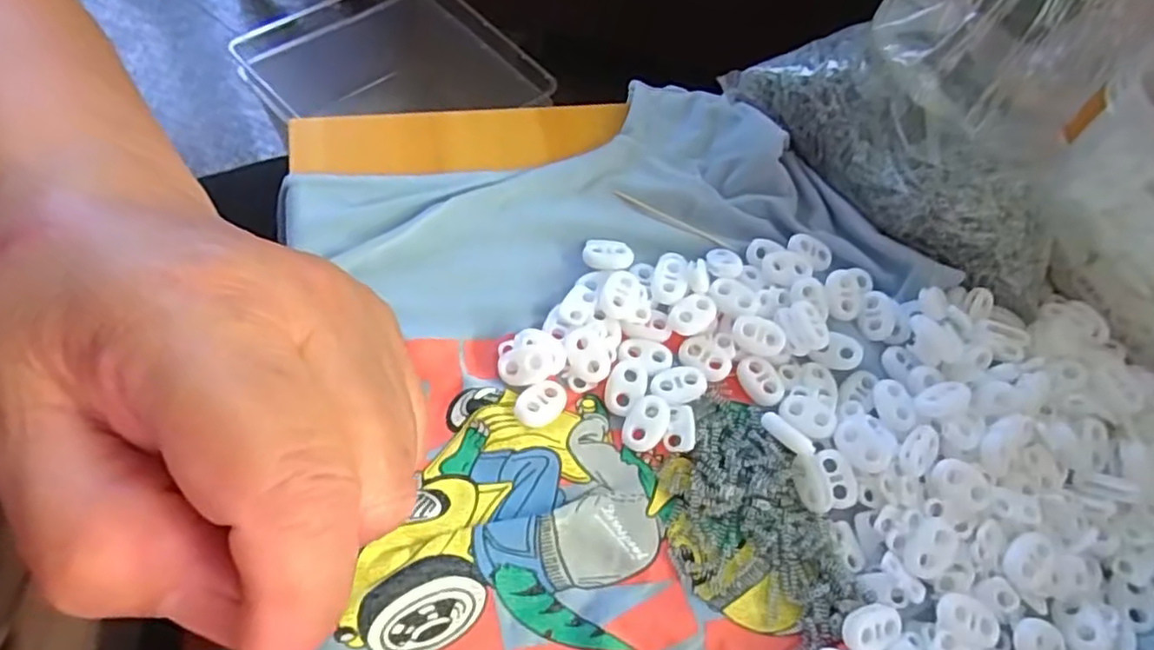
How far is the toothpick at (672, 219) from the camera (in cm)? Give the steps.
Edges: (614, 193), (732, 249)
Real size ≈ 6.1 cm
Size in the image = √((732 - 614)² + (249 - 193)²) = 131 px
Focal length ≈ 670 px
Depth = focal length × real size / size in the image = 670 × 6.1 / 131 = 31.2 cm
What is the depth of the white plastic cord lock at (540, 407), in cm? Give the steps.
Edges: (514, 404), (566, 404)
Real size ≈ 2.0 cm
Size in the image = 566 - 514 = 52 px
Depth = focal length × real size / size in the image = 670 × 2.0 / 52 = 25.8 cm
